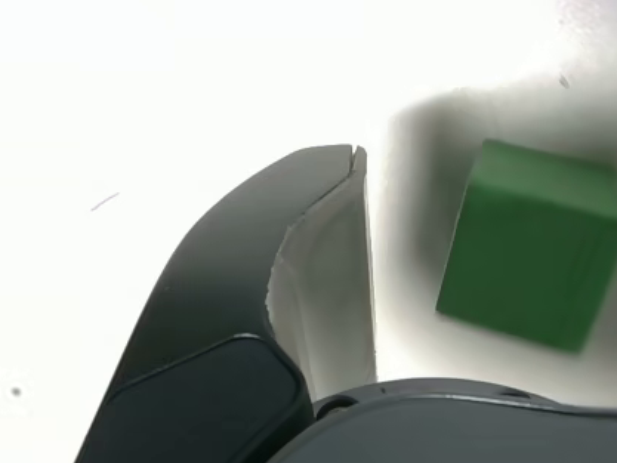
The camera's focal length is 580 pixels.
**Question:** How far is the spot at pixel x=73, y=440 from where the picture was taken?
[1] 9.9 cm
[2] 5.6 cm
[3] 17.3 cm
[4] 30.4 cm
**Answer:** 4

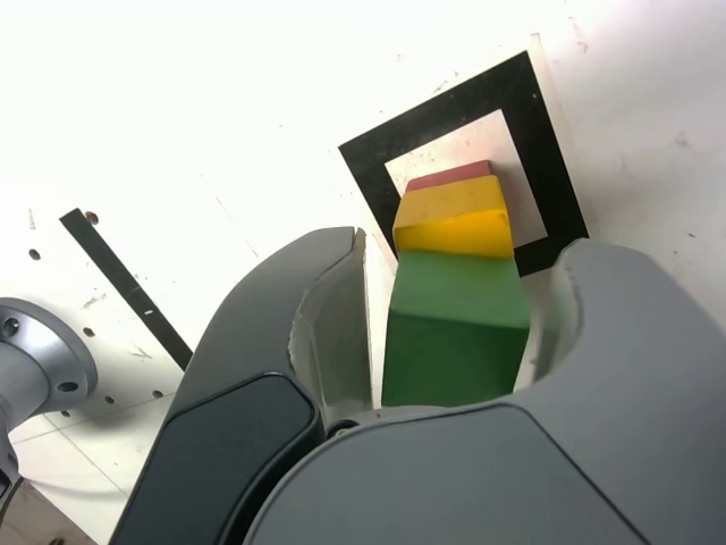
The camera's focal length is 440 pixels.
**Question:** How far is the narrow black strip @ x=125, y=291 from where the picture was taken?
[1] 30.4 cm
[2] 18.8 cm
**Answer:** 1

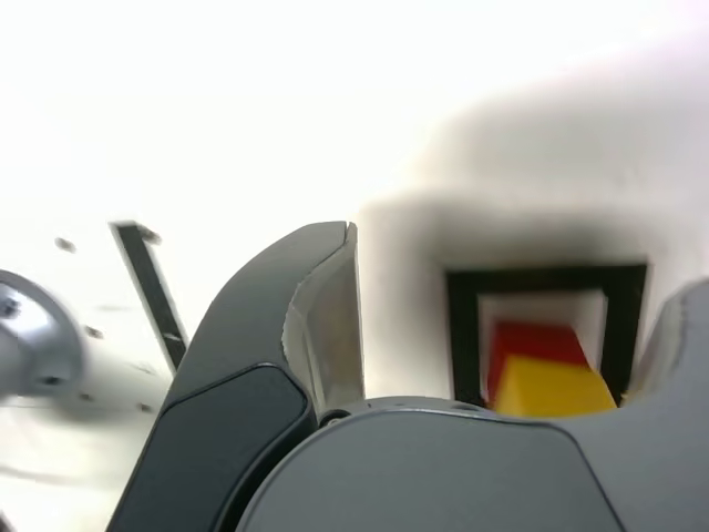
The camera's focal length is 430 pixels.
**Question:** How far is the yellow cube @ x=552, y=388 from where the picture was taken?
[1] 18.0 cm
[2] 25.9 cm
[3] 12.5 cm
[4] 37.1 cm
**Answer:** 1

